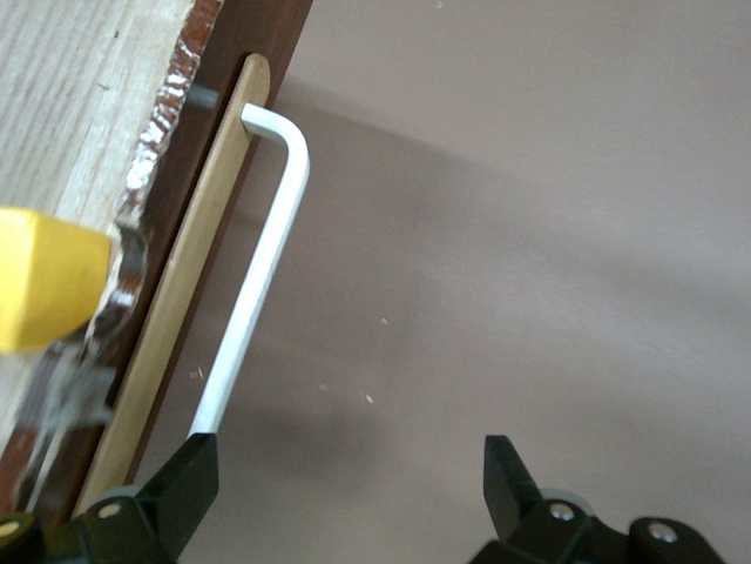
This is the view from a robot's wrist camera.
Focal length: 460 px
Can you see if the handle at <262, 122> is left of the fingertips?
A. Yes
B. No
A. Yes
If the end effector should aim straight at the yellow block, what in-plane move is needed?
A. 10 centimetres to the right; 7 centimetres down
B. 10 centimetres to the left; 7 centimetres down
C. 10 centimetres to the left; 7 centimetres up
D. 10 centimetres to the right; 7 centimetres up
C. 10 centimetres to the left; 7 centimetres up
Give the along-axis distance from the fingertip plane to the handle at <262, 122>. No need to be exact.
2 centimetres
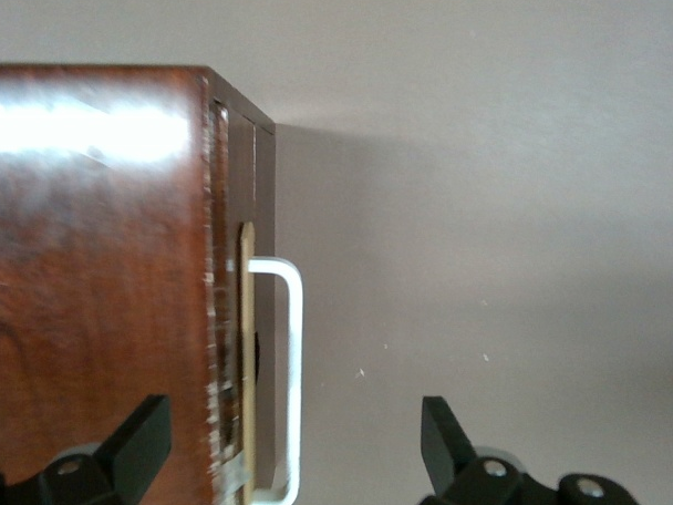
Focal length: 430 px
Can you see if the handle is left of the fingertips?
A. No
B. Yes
B. Yes
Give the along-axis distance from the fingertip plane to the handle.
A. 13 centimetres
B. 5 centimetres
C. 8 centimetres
C. 8 centimetres
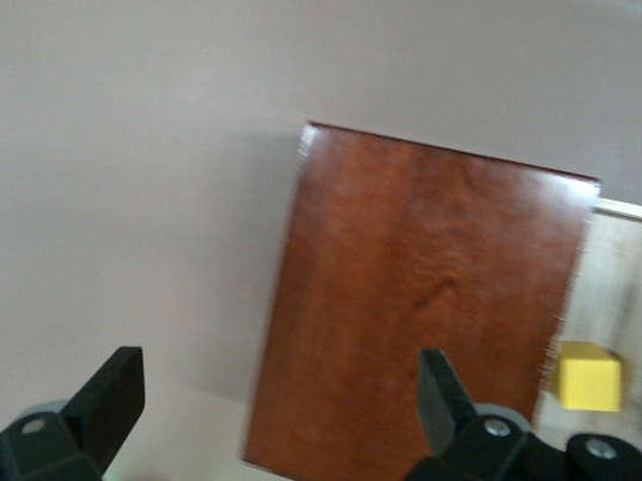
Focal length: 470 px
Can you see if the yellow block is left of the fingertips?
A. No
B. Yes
A. No
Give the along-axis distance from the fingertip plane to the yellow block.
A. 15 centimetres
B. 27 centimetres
B. 27 centimetres
